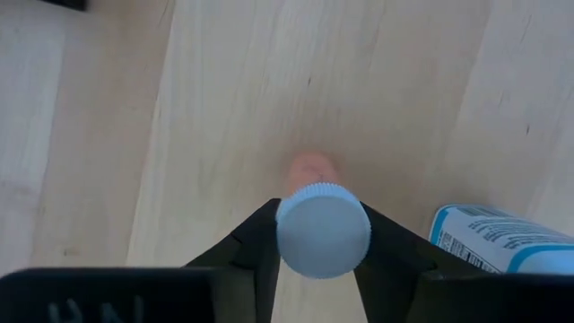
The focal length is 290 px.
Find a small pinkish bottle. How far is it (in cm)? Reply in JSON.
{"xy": [324, 231], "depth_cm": 8.1}
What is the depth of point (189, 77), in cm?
13.7
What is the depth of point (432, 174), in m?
0.139
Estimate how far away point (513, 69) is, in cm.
13.2
